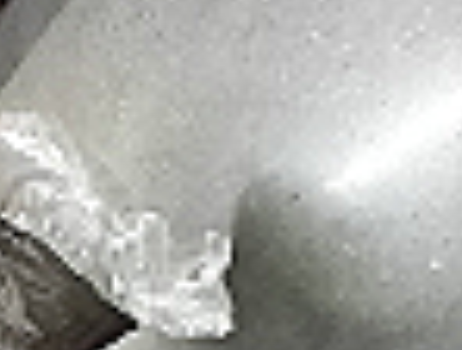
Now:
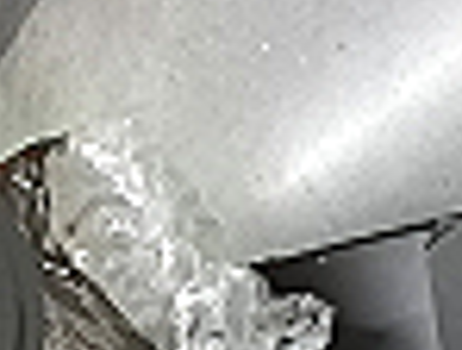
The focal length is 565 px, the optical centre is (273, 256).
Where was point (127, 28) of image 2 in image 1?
[84, 135]
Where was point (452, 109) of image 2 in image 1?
[401, 290]
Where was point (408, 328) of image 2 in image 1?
out of view
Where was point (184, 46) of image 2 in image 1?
[136, 167]
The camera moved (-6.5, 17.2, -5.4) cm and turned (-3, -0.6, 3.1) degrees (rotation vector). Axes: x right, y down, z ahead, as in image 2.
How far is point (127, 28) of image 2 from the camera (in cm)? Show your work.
Same point in image 1: (84, 135)
Lens distortion: small
With the camera's turn undone = (84, 135) rotated by (3, 0.6, -3.1) degrees = (81, 115)
Parallax in y = 115 - 28 = 87 px
Pixels from centre = 115 - 256 = -141 px
Depth = (focal length * move down - pixels from centre * move ahead) / parallax = (565 * 17.2 - (-141) * (-5.4)) / 87 = (9718 - 761.4) / 87 = 8956.6 / 87 = 102.9 cm
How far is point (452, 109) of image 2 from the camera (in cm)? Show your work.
Same point in image 1: (401, 290)
Lens distortion: small
With the camera's turn undone = (401, 290) rotated by (3, 0.6, -3.1) degrees = (408, 253)
Parallax in y = 253 - 109 = 144 px
Pixels from centre = 253 - 256 = -3 px
Depth = (focal length * move down - pixels from centre * move ahead) / parallax = (565 * 17.2 - (-3) * (-5.4)) / 144 = (9718 - 16.2) / 144 = 9701.8 / 144 = 67.4 cm
